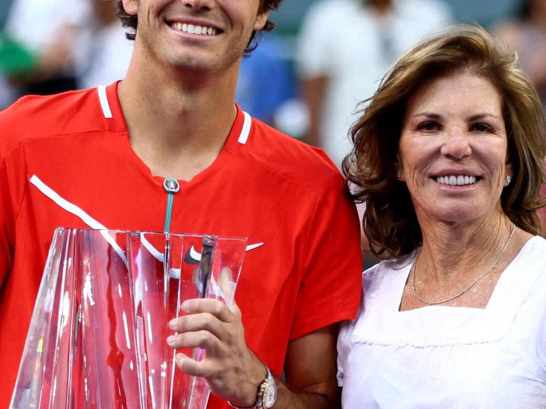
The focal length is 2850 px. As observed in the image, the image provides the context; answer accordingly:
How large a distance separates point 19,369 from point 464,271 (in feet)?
3.00

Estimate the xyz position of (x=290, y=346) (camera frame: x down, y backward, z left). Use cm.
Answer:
(25, -509, -3)

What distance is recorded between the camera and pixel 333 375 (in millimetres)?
5128

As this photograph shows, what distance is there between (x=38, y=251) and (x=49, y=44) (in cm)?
730

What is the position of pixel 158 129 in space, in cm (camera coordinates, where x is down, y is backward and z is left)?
(-13, -488, 20)

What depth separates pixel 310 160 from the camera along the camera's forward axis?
5097 millimetres

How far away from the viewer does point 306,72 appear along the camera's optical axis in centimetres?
1207

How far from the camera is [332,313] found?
16.4 feet

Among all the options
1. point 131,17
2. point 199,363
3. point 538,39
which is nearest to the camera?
point 199,363

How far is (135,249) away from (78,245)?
0.09m

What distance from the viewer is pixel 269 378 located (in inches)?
181

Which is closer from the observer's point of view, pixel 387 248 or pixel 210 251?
pixel 210 251

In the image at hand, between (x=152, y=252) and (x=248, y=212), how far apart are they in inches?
19.6

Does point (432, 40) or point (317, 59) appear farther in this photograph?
point (317, 59)

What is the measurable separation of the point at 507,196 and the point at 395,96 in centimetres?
30

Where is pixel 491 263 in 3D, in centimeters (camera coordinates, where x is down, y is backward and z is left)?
(10, -495, -38)

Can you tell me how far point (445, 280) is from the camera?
4.99m

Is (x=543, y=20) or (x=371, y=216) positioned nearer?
(x=371, y=216)

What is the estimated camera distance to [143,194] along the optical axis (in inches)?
188

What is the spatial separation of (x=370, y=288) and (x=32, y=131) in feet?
2.43

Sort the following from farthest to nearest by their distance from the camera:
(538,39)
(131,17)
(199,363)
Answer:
(538,39), (131,17), (199,363)

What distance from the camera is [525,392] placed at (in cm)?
461

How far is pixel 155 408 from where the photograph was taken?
14.5 feet
